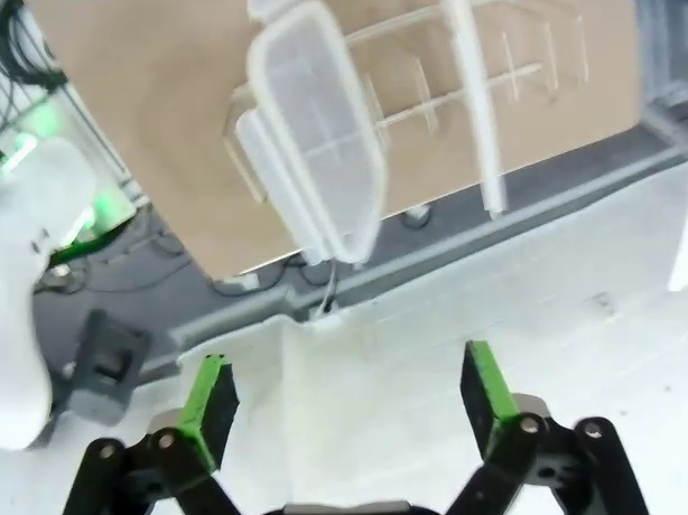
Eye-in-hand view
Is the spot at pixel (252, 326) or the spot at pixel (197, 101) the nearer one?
spot at pixel (197, 101)
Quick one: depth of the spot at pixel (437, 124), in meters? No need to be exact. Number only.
0.40
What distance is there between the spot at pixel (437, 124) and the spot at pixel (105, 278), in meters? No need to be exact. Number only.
1.63
